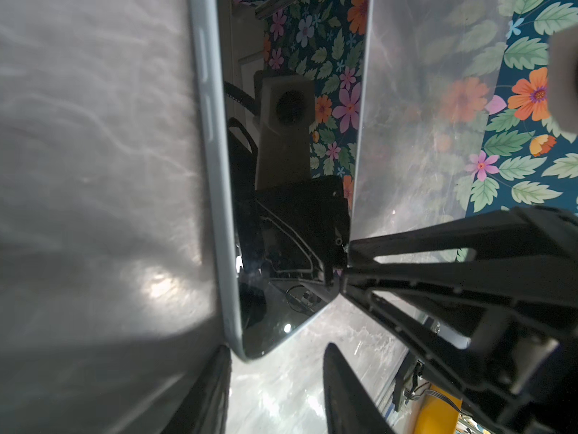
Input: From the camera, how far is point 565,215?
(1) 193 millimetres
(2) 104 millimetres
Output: 2
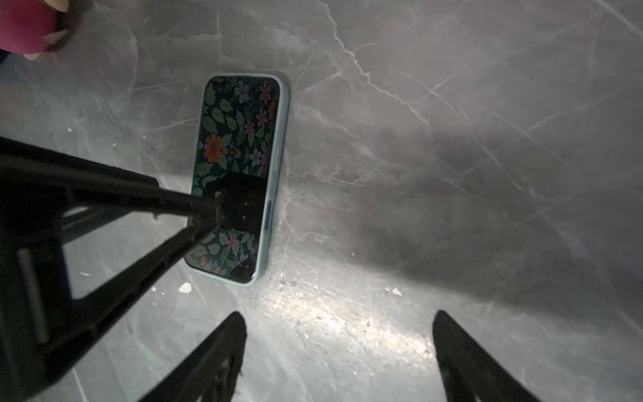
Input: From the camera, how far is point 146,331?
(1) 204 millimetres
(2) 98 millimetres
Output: 1
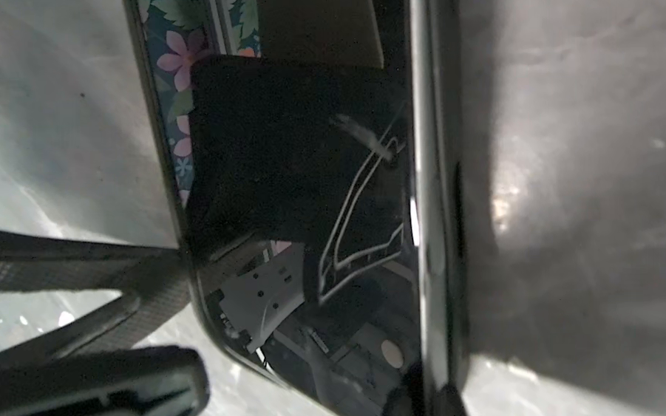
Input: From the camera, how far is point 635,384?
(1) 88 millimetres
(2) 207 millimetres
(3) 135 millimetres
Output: 1
